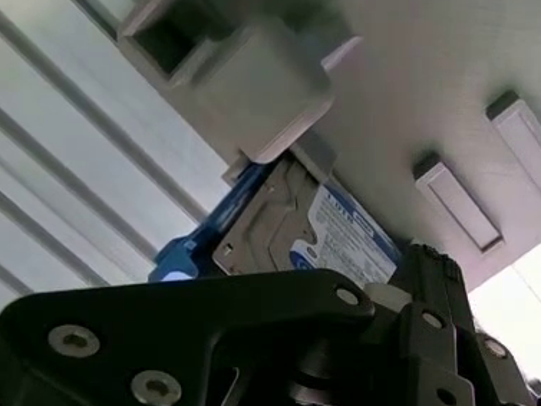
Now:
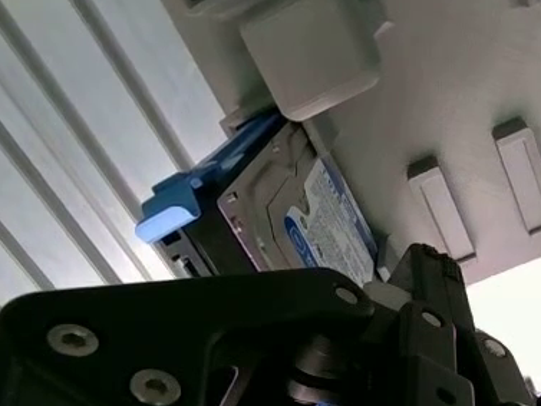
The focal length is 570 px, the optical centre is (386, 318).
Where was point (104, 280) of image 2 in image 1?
hidden
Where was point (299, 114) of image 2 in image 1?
[266, 155]
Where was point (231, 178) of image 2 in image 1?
[225, 231]
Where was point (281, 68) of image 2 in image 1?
[238, 118]
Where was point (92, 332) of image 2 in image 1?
on the gripper
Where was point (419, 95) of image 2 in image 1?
[405, 97]
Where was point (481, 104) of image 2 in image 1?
[467, 88]
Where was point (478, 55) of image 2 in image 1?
[452, 42]
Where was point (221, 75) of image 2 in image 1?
[217, 131]
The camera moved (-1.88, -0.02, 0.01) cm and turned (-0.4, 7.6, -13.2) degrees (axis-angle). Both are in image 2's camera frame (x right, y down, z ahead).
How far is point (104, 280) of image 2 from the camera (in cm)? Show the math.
In image 1: hidden, so can't triangulate
Estimated depth ≈ 33.9 cm
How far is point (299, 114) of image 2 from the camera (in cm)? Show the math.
In image 1: (266, 155)
Lens distortion: small
Without the rotation = (266, 155) rotated by (0.4, -7.6, 13.2) degrees = (228, 112)
Parallax in x = 228 − 299 = -71 px
Pixels from centre = 228 − 386 = -158 px
Depth = (focal length × move right − pixels from centre × move ahead) ÷ parallax = (570 × (-1.88) − (-158) × 0.01) ÷ (-71) = (-1071.6 − (-1.58)) ÷ (-71) = -1070.02 ÷ (-71) = 15.1 cm
